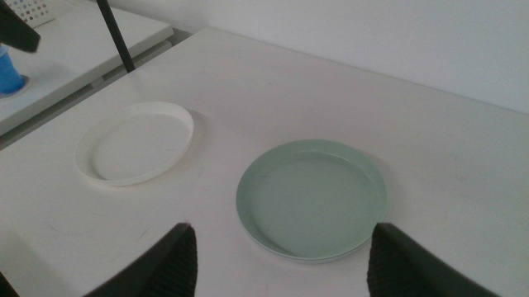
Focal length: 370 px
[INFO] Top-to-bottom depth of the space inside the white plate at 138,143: 1.5 centimeters
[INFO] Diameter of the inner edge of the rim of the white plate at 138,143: 17.7 centimeters
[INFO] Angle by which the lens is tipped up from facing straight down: 46°
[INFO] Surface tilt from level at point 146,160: 1°
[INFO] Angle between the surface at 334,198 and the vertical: 90°
